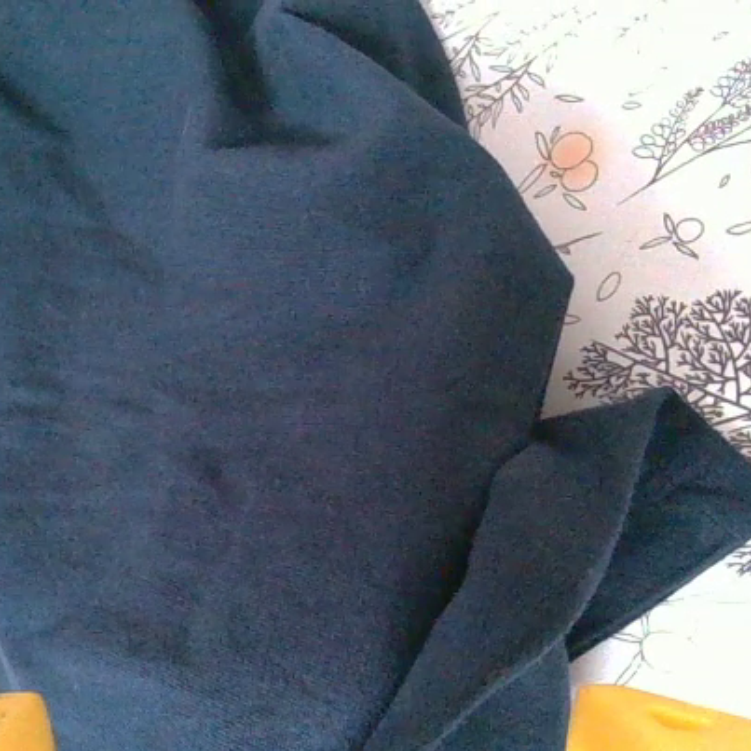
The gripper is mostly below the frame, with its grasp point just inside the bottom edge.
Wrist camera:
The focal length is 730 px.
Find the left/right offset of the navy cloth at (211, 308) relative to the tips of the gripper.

Left by 0.9 in

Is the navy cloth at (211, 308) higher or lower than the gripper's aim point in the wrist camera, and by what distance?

Up by 1.0 in

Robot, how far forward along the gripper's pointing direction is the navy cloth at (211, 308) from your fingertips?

4.3 in

